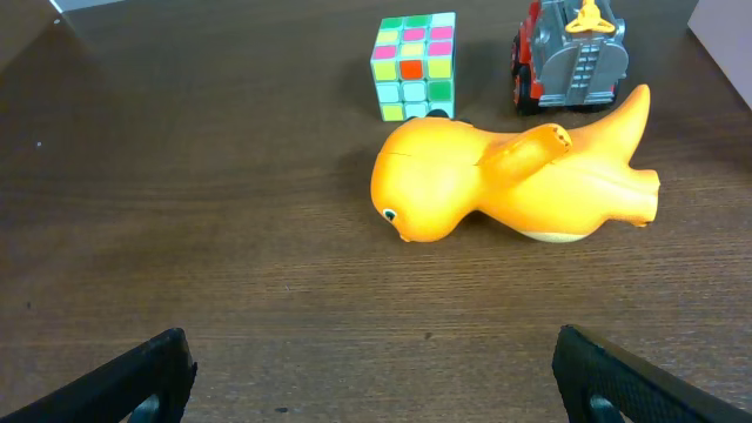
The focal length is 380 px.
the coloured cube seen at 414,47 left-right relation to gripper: right
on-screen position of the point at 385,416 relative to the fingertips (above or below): below
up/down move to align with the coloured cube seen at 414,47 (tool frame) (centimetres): 6 up
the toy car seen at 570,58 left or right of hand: right
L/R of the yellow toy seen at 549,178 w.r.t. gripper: right
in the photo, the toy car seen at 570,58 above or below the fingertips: above
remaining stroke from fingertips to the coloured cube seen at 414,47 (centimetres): 22
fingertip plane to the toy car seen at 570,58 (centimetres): 17
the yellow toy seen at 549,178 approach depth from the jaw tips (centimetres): 10
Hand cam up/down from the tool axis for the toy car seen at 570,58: up
